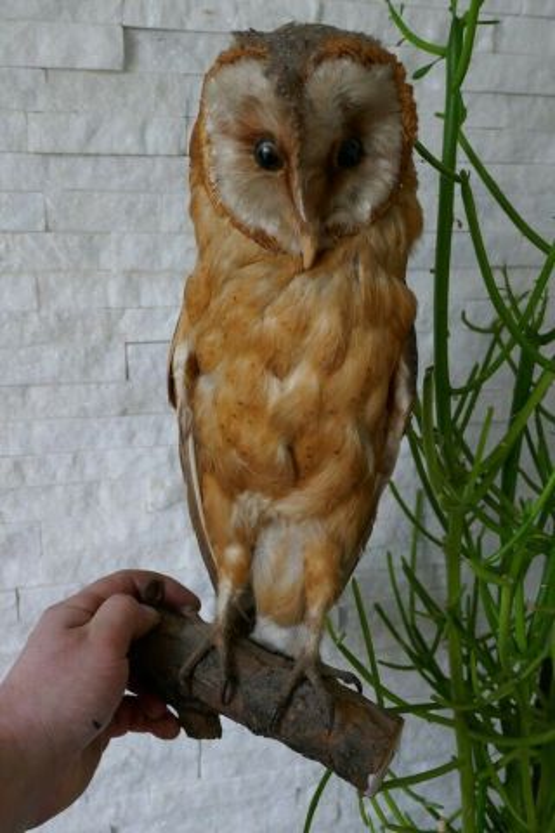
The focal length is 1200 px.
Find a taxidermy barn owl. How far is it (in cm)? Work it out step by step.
Pixel: (295, 327)
Edges: (285, 707), (316, 25)
Size in the image = sqrt((316 - 285)**2 + (707 - 25)**2) = 683 px
Actual size ~ 32.8 cm
Depth = focal length * actual size / size in the image = 1200 * 32.8 / 683 = 57.6 cm
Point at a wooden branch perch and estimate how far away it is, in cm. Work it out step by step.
Pixel: (259, 703)
Edges: (134, 648), (391, 755)
Size in the image = sqrt((391 - 134)**2 + (755 - 648)**2) = 278 px
Actual size ~ 14.5 cm
Depth = focal length * actual size / size in the image = 1200 * 14.5 / 278 = 62.6 cm
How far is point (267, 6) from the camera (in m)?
0.734
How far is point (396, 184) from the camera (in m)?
0.562
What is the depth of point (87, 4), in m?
0.702
